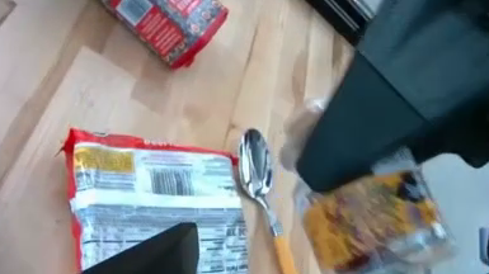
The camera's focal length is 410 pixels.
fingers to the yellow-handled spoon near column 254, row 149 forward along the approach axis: 256 millimetres.
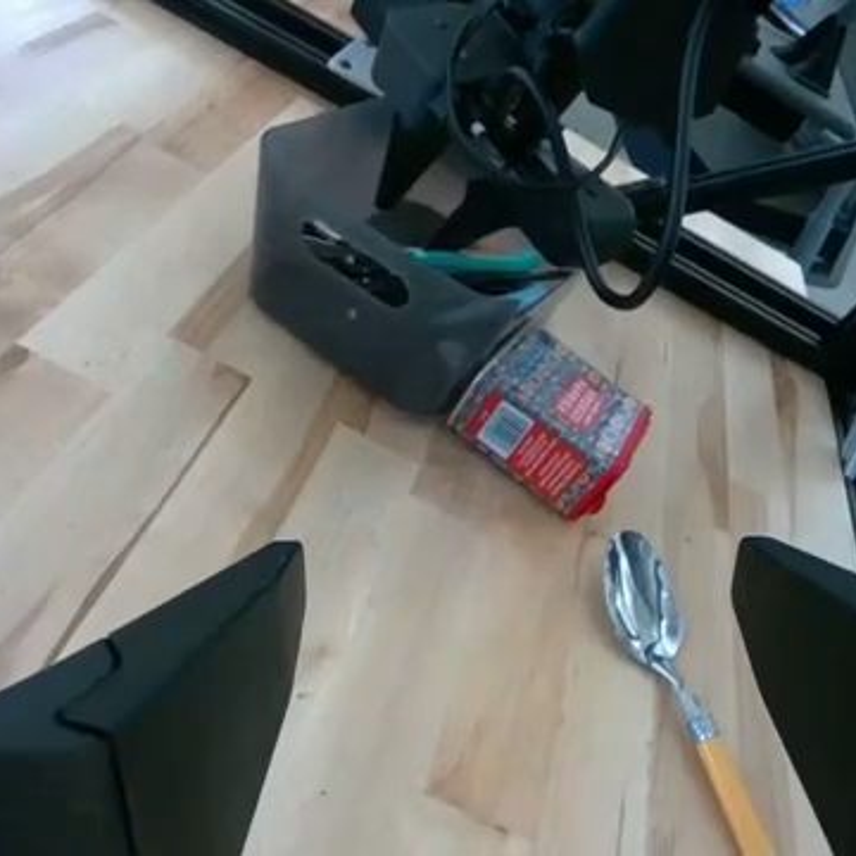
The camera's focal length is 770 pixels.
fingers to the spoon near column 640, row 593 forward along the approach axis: 213 millimetres.
